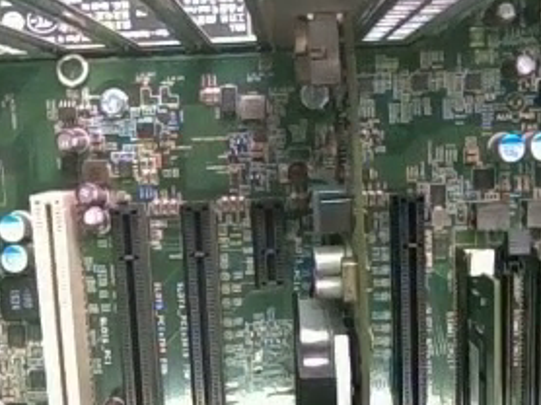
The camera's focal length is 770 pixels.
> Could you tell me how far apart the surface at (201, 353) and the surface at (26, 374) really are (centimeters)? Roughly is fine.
5 cm.
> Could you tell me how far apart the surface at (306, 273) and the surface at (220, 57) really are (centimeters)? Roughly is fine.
7 cm.
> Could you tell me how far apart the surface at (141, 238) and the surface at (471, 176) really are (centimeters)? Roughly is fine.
10 cm.
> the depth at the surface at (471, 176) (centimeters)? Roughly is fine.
23 cm.
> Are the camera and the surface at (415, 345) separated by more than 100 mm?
Yes.
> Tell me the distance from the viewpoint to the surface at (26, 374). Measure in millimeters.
234 mm.
